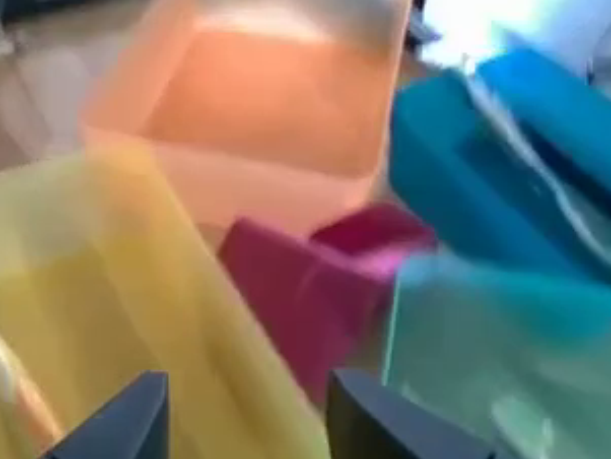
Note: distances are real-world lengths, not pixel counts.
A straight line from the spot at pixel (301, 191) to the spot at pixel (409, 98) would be four inches long.
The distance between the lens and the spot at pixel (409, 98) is eighteen inches.
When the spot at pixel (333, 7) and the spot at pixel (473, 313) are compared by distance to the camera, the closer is the spot at pixel (473, 313).
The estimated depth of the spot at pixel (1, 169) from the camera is eighteen inches.
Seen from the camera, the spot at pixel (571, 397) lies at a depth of fifteen inches.
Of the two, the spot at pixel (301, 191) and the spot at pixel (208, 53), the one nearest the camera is the spot at pixel (301, 191).
